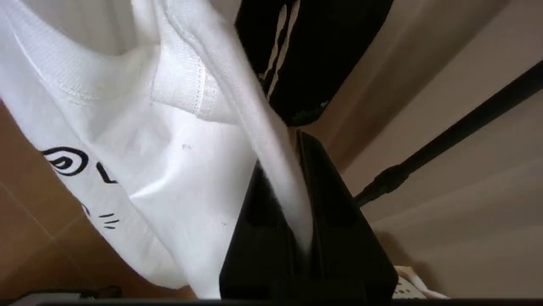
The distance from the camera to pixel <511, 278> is 73.7 cm.
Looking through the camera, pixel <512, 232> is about 64.5 cm away.
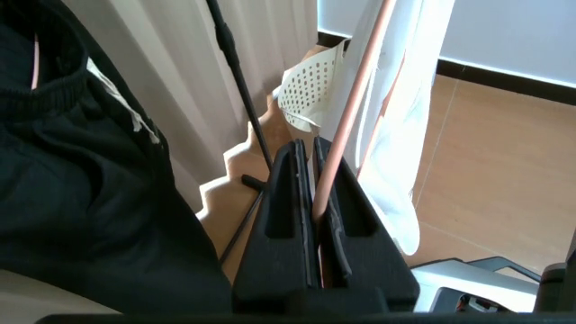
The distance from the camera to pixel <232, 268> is 115.1 cm.
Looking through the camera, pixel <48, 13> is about 33.0 cm away.
